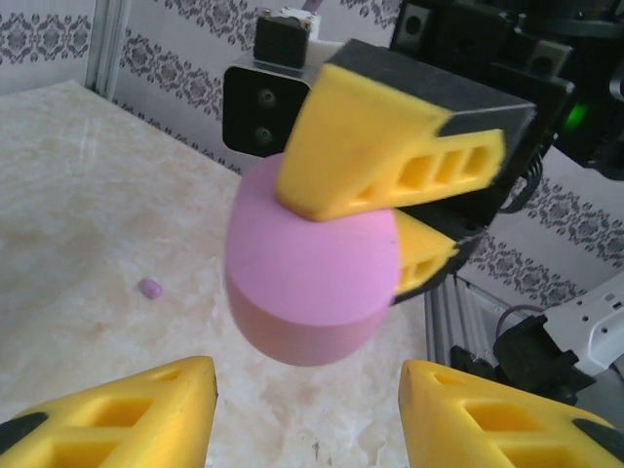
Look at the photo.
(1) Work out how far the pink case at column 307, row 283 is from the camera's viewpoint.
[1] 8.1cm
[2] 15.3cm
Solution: 1
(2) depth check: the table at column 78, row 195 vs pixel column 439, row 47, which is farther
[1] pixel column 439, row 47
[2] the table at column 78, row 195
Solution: 2
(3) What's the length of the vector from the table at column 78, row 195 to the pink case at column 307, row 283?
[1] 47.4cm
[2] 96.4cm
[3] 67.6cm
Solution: 1
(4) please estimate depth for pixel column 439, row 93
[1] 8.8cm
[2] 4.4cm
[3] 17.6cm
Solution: 1
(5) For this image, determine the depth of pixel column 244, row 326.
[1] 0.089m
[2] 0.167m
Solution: 1
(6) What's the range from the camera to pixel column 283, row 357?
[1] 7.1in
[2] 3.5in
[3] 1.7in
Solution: 2
